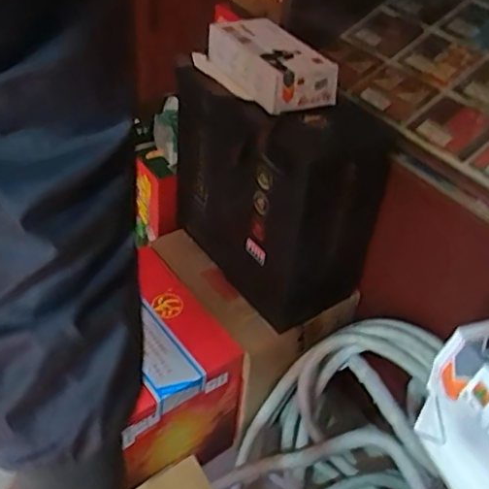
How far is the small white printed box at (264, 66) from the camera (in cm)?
96.0
